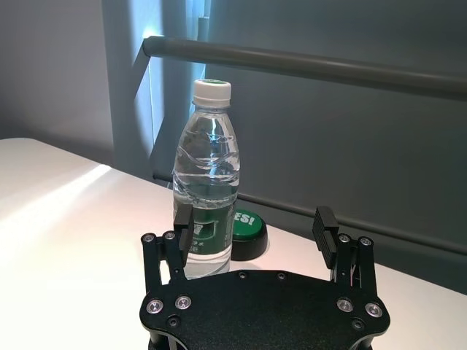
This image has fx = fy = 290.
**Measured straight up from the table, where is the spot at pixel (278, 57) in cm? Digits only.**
23.6

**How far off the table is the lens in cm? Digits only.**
25.5

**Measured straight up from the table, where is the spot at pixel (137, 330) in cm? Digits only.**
0.0

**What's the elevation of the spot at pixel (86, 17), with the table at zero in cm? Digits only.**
26.7

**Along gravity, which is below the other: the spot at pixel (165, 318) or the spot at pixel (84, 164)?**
spot at pixel (84, 164)

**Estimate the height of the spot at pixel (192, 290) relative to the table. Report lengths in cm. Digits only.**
17.2

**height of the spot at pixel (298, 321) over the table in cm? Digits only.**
17.4

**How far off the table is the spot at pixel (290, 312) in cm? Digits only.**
17.4

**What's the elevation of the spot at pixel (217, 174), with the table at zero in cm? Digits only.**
15.8

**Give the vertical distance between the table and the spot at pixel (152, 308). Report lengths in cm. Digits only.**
16.9

